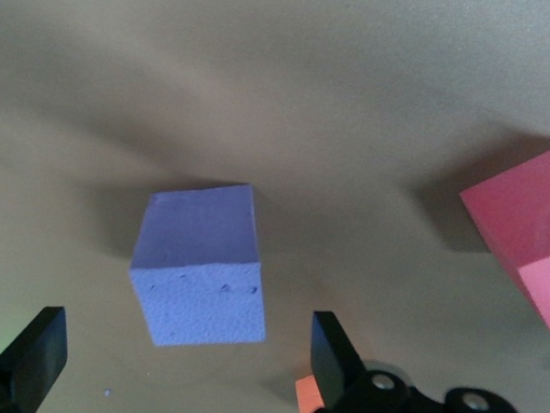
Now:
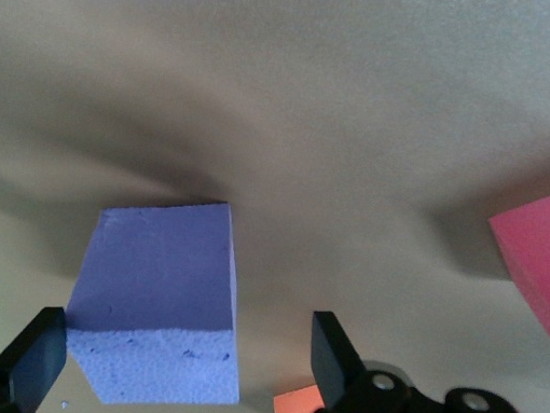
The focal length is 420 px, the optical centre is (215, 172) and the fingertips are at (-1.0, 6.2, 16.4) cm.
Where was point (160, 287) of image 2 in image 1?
[201, 238]
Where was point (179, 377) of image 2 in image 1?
[218, 314]
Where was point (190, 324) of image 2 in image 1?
[226, 259]
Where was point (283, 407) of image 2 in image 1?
[303, 391]
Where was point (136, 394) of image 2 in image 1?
[183, 334]
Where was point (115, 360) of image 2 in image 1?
[169, 297]
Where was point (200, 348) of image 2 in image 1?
[234, 282]
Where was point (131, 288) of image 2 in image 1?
[180, 240]
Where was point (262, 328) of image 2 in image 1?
[280, 310]
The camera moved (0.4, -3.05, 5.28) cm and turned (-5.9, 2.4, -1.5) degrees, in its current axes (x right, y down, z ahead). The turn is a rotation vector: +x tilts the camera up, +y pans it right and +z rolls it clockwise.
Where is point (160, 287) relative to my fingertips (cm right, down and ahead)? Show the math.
Same point in image 1: (201, 238)
Lens distortion: small
Corrected for the turn = (201, 238) rotated by (5.9, -2.4, 1.5) degrees = (182, 194)
Parallax in y = 194 - 287 = -93 px
Pixels from centre = 194 - 172 = 22 px
Depth = (focal length · move down - pixels from centre · move ahead) / parallax = (420 · (-3.05) - 22 · 5.28) / (-93) = (-1281 - 116.16) / (-93) = -1397.16 / (-93) = 15.0 cm
Right of the camera = (x - centre x) · depth / focal length = (160 - 215) · 15.0 / 420 = -2.0 cm
Down from the camera = (y - centre y) · depth / focal length = (287 - 172) · 15.0 / 420 = 4.1 cm
From the fingertips = (right, down, depth) - fingertips = (-2.0, 4.1, 15.0) - (-1.0, 6.2, 16.4) = (-1.0, -2.1, -1.4) cm
Between the fingers? no
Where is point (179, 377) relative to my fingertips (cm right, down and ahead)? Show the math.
Same point in image 1: (218, 314)
Lens distortion: small
Corrected for the turn = (218, 314) rotated by (5.9, -2.4, 1.5) degrees = (197, 267)
Parallax in y = 267 - 377 = -110 px
Pixels from centre = 267 - 172 = 95 px
Depth = (focal length · move down - pixels from centre · move ahead) / parallax = (420 · (-3.05) - 95 · 5.28) / (-110) = (-1281 - 501.6) / (-110) = -1782.6 / (-110) = 16.2 cm
Right of the camera = (x - centre x) · depth / focal length = (179 - 215) · 16.2 / 420 = -1.4 cm
Down from the camera = (y - centre y) · depth / focal length = (377 - 172) · 16.2 / 420 = 7.9 cm
From the fingertips = (right, down, depth) - fingertips = (-1.4, 7.9, 16.2) - (-1.0, 6.2, 16.4) = (-0.4, 1.7, -0.2) cm
Between the fingers? maybe
